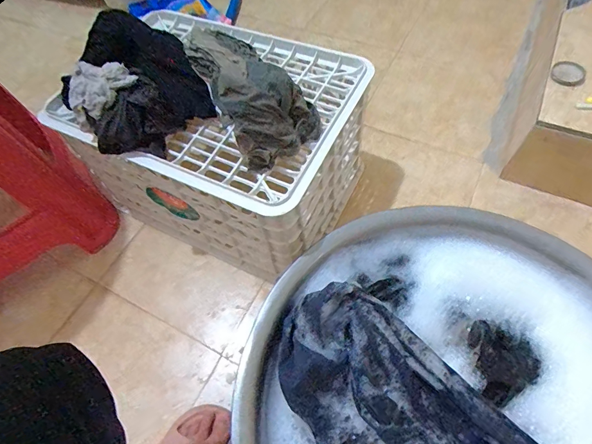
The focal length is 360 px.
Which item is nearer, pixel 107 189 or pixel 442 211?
pixel 442 211

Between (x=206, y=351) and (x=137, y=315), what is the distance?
160 millimetres

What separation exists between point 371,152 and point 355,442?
0.564m

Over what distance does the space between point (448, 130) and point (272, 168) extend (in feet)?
1.798

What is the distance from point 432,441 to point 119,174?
0.663 meters

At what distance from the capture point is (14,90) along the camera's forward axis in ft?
4.007

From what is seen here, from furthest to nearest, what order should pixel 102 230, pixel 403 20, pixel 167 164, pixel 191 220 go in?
pixel 403 20
pixel 102 230
pixel 191 220
pixel 167 164

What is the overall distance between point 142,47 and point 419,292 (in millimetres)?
550

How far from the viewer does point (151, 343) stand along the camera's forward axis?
2.146ft

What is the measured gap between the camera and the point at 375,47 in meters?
0.997

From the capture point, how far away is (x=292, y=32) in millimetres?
991

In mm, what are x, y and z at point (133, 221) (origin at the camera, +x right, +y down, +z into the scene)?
(-362, -2, 794)

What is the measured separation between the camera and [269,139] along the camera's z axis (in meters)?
0.460

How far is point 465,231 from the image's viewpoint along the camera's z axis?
55.5 centimetres

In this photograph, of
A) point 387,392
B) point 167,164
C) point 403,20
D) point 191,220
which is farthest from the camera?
point 403,20

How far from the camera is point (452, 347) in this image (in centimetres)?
49.4

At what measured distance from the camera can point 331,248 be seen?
0.535 metres

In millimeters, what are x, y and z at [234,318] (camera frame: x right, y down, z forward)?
(-113, 177, 657)

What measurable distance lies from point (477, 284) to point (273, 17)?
90.8cm

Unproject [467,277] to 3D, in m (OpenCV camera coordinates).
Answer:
(0.258, 0.084, 0.539)

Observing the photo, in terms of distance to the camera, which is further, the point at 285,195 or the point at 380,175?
the point at 380,175

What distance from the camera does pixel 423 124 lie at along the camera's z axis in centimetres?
85.7

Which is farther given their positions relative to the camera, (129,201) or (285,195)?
(129,201)
